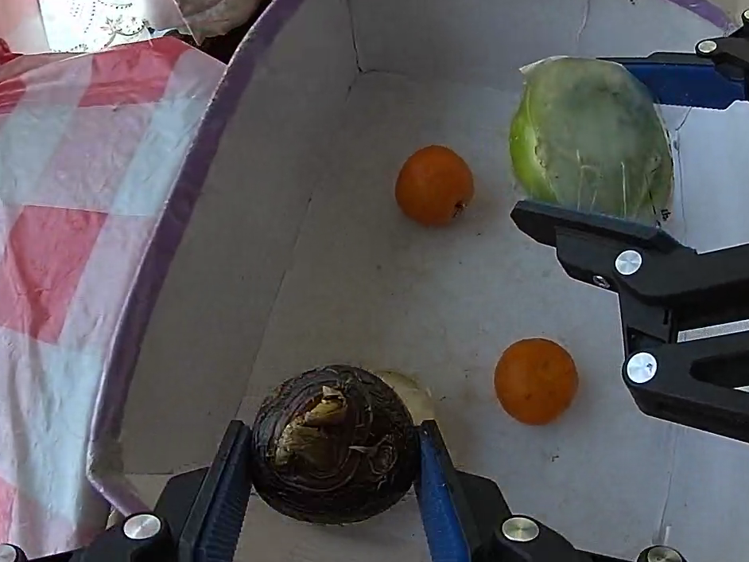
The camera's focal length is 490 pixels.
A scanner reads this picture one horizontal line at a time, beginning with the bottom line. Which of the green fruit at pixel (590, 144) or the dark brown round fruit at pixel (333, 439) does it reach first?
the dark brown round fruit
If the image's left-right axis were reversed, which side of the dark brown round fruit at pixel (333, 439) would the green fruit at pixel (590, 144) be on: left or right?
left
Working up from the photo's lower edge, would the green fruit at pixel (590, 144) be met later than the dark brown round fruit at pixel (333, 439)?
yes
Counting the green fruit at pixel (590, 144) and the dark brown round fruit at pixel (333, 439), how many lie further left in the image than the dark brown round fruit at pixel (333, 439): one or none?
none
